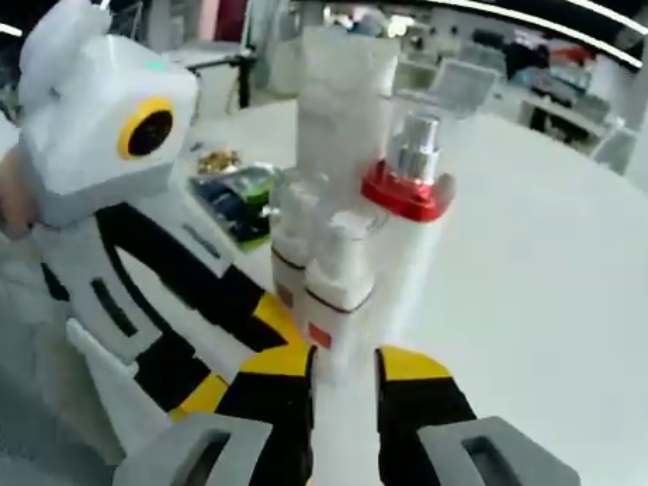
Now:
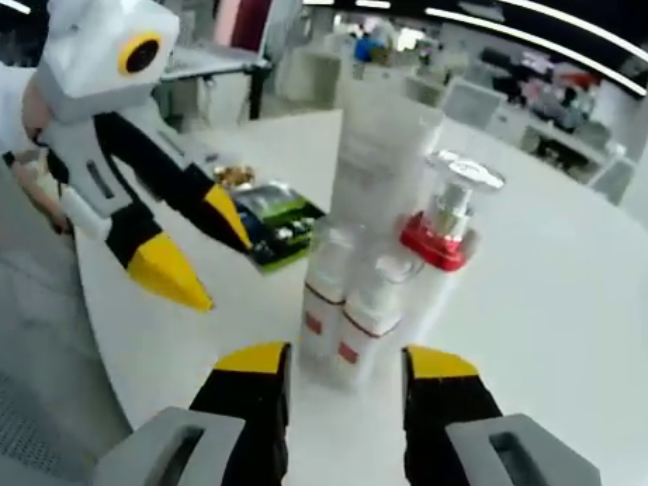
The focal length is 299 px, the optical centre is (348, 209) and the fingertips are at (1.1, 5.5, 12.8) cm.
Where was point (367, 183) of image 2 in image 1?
[327, 131]
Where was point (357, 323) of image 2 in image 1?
[322, 299]
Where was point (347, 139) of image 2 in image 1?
[305, 88]
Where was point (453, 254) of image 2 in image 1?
[426, 201]
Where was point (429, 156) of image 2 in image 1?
[384, 91]
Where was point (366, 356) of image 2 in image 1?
[338, 335]
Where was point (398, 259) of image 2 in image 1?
[361, 212]
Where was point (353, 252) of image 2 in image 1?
[317, 207]
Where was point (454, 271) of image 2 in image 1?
[430, 221]
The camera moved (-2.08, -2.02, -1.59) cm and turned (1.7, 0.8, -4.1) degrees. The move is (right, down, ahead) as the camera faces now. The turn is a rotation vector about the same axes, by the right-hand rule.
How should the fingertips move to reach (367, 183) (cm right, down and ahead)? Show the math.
In image 1: (327, 131)
Lens distortion: small
Without the rotation = (327, 131) rotated by (-1.7, -0.8, 4.1) degrees = (328, 139)
Parallax in y = 139 - 183 = -44 px
Pixels from centre = 139 - 209 = -70 px
Depth = (focal length * move down - pixels from centre * move ahead) / parallax = (299 * (-2.02) - (-70) * (-1.59)) / (-44) = (-603.98 - 111.3) / (-44) = -715.28 / (-44) = 16.3 cm
Right of the camera = (x - centre x) * depth / focal length = (367 - 348) * 16.3 / 299 = 1.0 cm
Down from the camera = (y - centre y) * depth / focal length = (183 - 209) * 16.3 / 299 = -1.4 cm
From the fingertips = (right, down, depth) - fingertips = (1.0, -1.4, 16.3) - (1.1, 5.5, 12.8) = (-0.1, -6.9, 3.5) cm
Is that point where the fingertips would close? no
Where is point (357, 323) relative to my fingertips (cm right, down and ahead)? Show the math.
In image 1: (322, 299)
Lens distortion: small
Without the rotation = (322, 299) rotated by (-1.7, -0.8, 4.1) degrees = (311, 307)
Parallax in x = 311 - 357 = -46 px
Pixels from centre = 311 - 348 = -37 px
Depth = (focal length * move right - pixels from centre * move ahead) / parallax = (299 * (-2.08) - (-37) * (-1.59)) / (-46) = (-621.92 - 58.83) / (-46) = -680.75 / (-46) = 14.8 cm
Right of the camera ≈ 0.5 cm
Down from the camera ≈ 6.0 cm
From the fingertips = (right, down, depth) - fingertips = (0.5, 6.0, 14.8) - (1.1, 5.5, 12.8) = (-0.6, 0.5, 2.0) cm
Is that point where the fingertips would close? no
